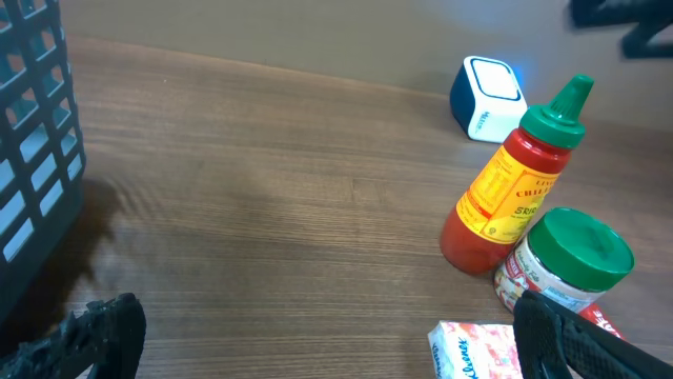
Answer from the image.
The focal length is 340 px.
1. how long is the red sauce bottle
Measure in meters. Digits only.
0.180
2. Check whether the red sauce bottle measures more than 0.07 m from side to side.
No.
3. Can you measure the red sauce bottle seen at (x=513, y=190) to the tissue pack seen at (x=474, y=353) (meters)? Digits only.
0.121
